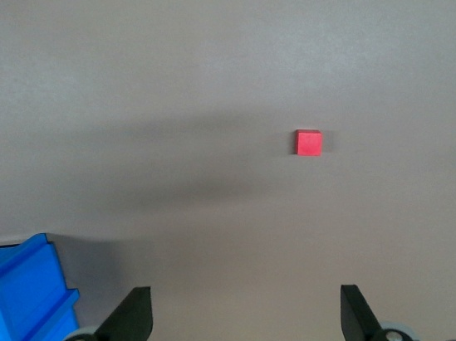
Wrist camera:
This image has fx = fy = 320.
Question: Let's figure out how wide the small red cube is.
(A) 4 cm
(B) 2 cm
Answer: (A)

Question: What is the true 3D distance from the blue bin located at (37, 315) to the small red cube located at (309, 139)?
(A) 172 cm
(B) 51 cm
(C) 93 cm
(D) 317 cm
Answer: (B)

